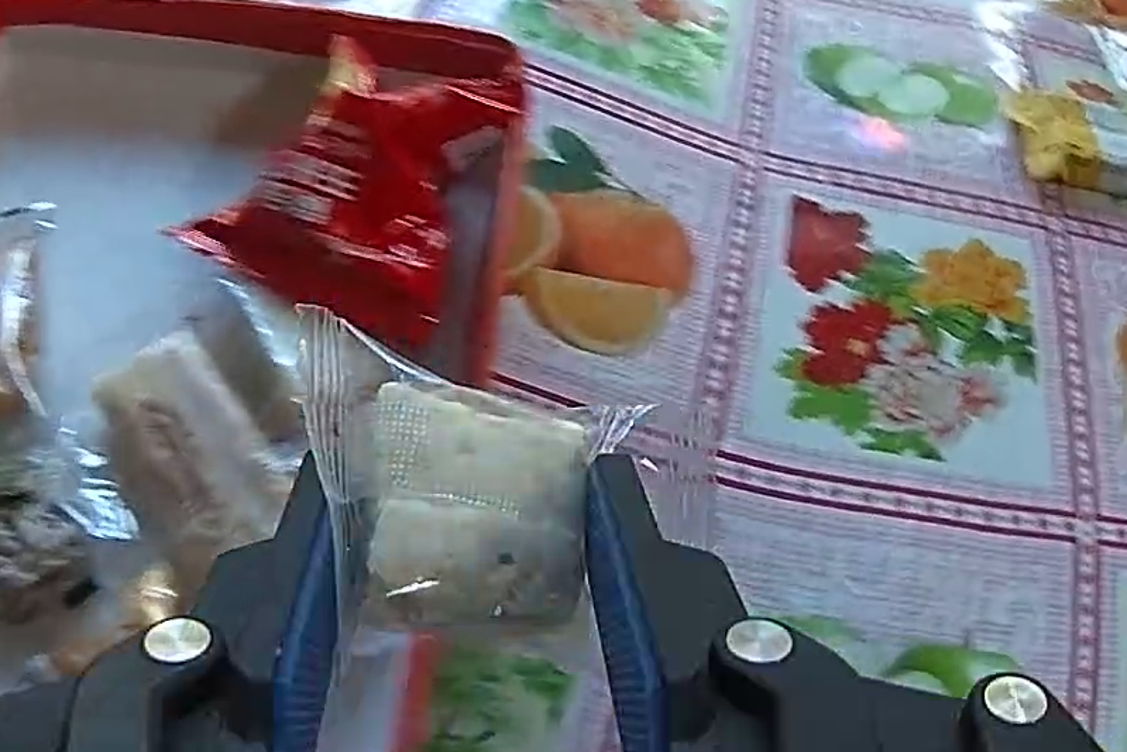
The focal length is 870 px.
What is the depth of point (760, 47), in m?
0.337
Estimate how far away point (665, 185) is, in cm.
28.3
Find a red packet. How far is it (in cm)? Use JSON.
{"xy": [339, 223], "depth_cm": 21.1}
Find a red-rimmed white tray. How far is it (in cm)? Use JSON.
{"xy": [136, 116], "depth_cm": 27.1}
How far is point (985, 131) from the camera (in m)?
0.297
